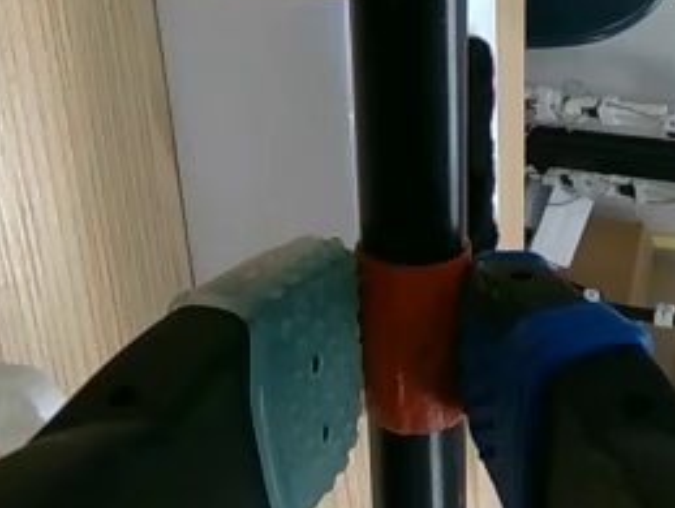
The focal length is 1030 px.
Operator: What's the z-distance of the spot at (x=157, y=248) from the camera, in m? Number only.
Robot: 0.377
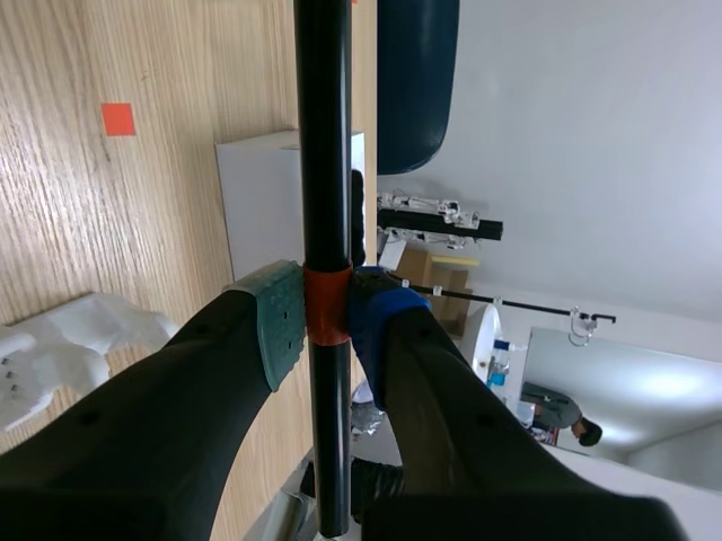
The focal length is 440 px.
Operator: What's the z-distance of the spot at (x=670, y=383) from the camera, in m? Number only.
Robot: 2.310
